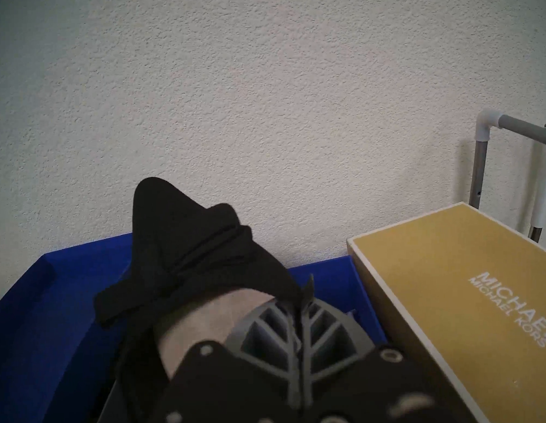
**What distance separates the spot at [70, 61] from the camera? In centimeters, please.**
22.4 cm.

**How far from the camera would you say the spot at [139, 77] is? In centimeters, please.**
23.9 cm.

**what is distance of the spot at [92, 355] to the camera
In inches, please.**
6.3 in.

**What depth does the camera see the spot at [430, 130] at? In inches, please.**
11.3 in.

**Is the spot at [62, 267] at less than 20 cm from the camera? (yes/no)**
No.

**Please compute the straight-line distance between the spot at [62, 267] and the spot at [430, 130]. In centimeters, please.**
48.2 cm.

